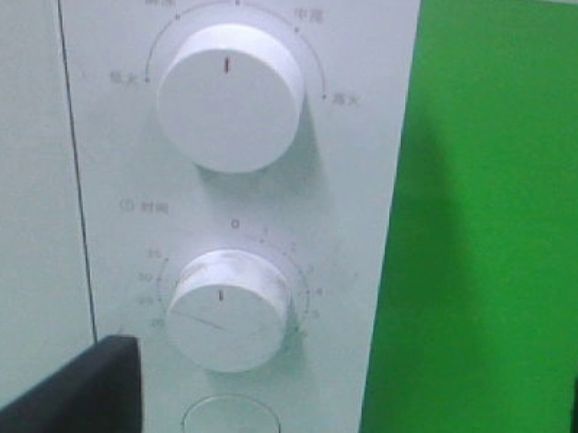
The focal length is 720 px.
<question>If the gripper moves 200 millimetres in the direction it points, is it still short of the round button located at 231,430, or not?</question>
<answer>No.</answer>
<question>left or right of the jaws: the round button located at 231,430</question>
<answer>Left.</answer>
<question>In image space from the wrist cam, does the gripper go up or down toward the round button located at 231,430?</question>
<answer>Down.</answer>
